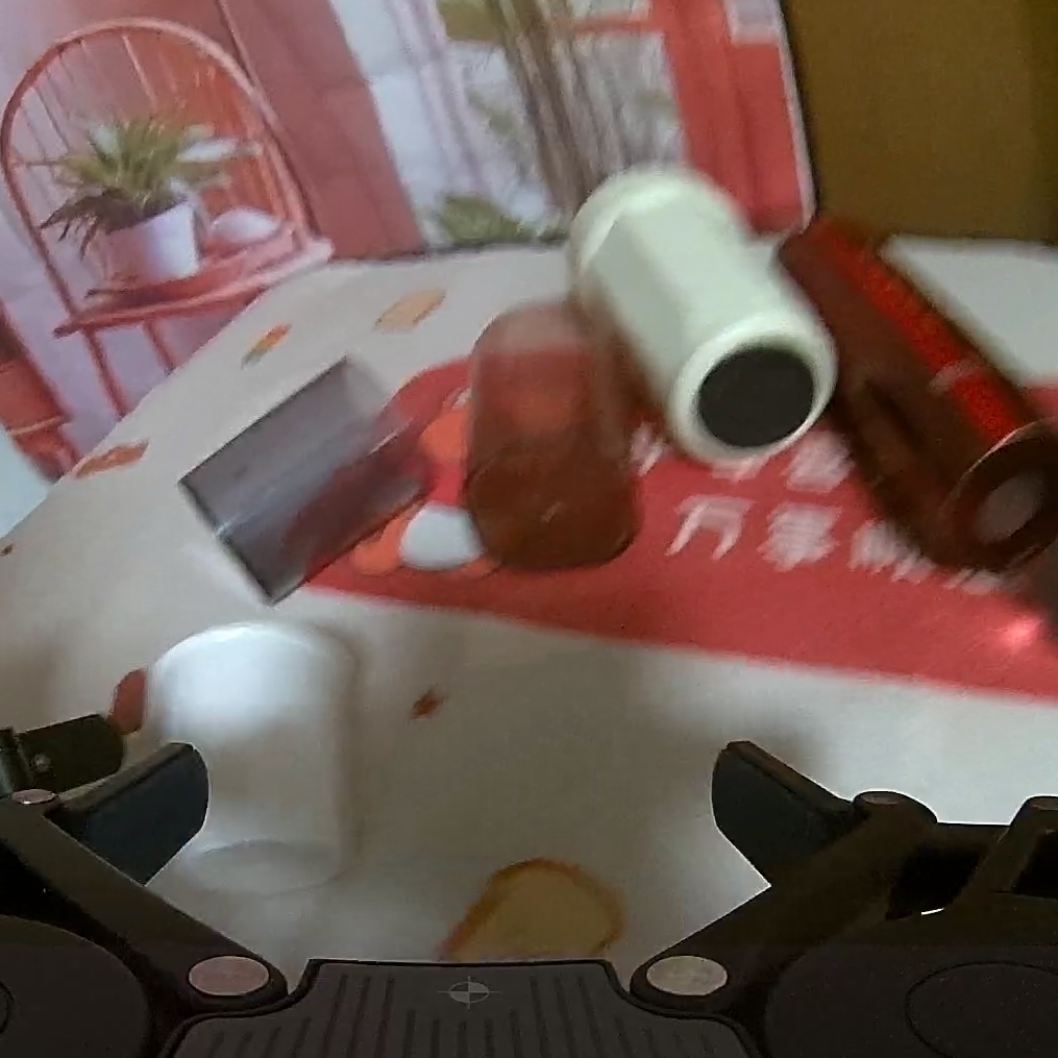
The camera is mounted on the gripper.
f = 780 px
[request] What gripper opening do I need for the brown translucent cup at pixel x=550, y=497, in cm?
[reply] 5.9
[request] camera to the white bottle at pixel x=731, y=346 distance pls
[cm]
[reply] 26.5
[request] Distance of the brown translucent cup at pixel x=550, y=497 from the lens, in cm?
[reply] 27.2
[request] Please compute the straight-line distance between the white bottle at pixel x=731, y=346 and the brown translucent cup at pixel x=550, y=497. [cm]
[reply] 8.7
